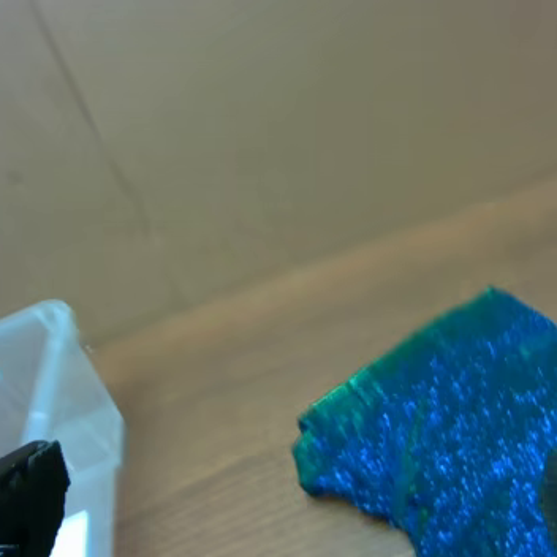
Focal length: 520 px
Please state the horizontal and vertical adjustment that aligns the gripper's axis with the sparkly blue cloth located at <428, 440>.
right 0.083 m, down 0.168 m
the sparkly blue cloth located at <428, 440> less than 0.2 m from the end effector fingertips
no
